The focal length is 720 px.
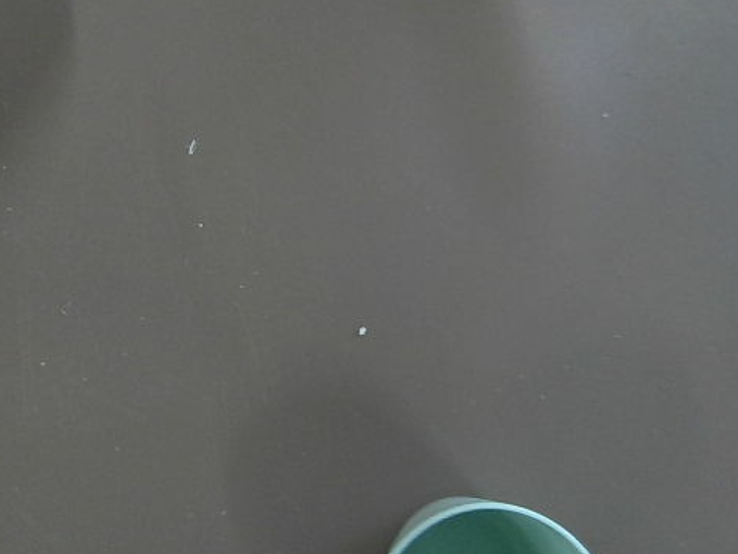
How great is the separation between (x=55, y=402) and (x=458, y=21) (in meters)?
0.226

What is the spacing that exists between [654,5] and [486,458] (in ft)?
0.678

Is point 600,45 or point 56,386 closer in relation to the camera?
point 56,386

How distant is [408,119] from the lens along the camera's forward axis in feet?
0.989

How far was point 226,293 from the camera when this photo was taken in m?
0.289

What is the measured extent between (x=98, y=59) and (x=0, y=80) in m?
0.041

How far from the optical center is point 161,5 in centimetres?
30.9

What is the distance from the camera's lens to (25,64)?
0.998ft

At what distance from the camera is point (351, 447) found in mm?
279

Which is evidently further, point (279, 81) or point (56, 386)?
point (279, 81)

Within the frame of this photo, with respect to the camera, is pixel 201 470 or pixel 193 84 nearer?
pixel 201 470

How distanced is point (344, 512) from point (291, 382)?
0.173ft

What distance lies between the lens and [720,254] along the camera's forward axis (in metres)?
0.293

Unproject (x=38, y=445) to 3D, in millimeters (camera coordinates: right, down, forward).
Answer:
(-126, 64, 278)

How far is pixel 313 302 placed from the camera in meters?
0.288

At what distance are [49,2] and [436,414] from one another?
0.782 feet

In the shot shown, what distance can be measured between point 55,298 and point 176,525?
10.0 cm

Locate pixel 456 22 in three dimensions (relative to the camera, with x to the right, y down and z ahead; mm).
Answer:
(38, -110, 309)

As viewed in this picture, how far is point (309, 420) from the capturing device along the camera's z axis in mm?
280

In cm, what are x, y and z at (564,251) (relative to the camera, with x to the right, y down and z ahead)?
(7.9, -1.0, 29.2)

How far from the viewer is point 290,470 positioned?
0.277 metres
